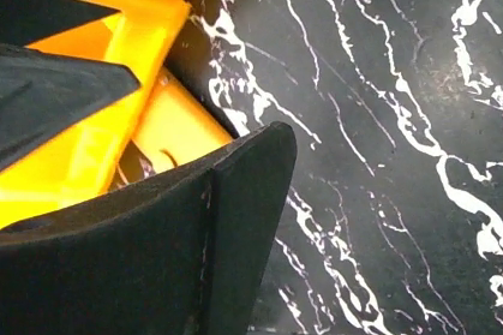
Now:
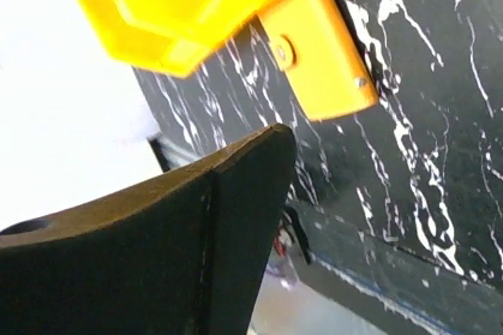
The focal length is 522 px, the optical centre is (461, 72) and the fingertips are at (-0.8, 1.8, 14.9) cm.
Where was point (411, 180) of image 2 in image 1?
[325, 262]
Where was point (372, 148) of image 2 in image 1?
[282, 242]
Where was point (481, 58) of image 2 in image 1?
[349, 125]
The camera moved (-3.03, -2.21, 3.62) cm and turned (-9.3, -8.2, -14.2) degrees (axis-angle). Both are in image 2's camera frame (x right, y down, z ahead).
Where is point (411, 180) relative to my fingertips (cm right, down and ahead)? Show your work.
Same point in image 1: (325, 262)
Lens distortion: small
With the camera's turn undone = (325, 262) rotated by (9.3, 8.2, 14.2) degrees = (376, 140)
Shift in y = 140 - 180 = -40 px
Pixels from centre = 140 - 72 = 68 px
Depth = (focal length * move down - pixels from centre * move ahead) / shift = (522 * (-2.21) - 68 * 3.62) / (-40) = (-1153.62 - 246.16) / (-40) = -1399.78 / (-40) = 35.0 cm
Right of the camera = (x - centre x) * depth / focal length = (411 - 461) * 35.0 / 522 = -3.4 cm
Down from the camera = (y - centre y) * depth / focal length = (180 - 72) * 35.0 / 522 = 7.2 cm
Offset = (right, down, depth) - fingertips = (-3.4, 7.2, 35.0) - (-0.8, 1.8, 14.9) = (-2.6, 5.4, 20.1) cm
Between the fingers? no
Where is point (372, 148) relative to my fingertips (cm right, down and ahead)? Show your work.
Same point in image 1: (282, 242)
Lens distortion: small
With the camera's turn undone = (282, 242) rotated by (9.3, 8.2, 14.2) degrees = (343, 112)
Shift in y = 112 - 148 = -36 px
Pixels from centre = 112 - 72 = 40 px
Depth = (focal length * move down - pixels from centre * move ahead) / shift = (522 * (-2.21) - 40 * 3.62) / (-36) = (-1153.62 - 144.8) / (-36) = -1298.42 / (-36) = 36.1 cm
Right of the camera = (x - centre x) * depth / focal length = (372 - 461) * 36.1 / 522 = -6.2 cm
Down from the camera = (y - centre y) * depth / focal length = (148 - 72) * 36.1 / 522 = 5.3 cm
Offset = (right, down, depth) - fingertips = (-6.2, 5.3, 36.1) - (-0.8, 1.8, 14.9) = (-5.4, 3.5, 21.2) cm
Between the fingers? no
